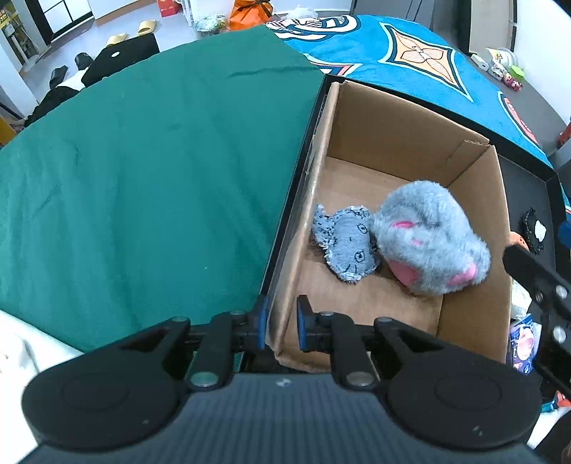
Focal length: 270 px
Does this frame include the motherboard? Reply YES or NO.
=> NO.
Where along the depth axis is the green cloth near <142, 178>, counting from the camera (millimeters)?
=> About 254 mm.
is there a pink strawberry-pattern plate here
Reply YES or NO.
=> NO.
Please identify which of pixel <277, 211> and pixel <343, 215> is nearest the camera.
=> Pixel <343, 215>.
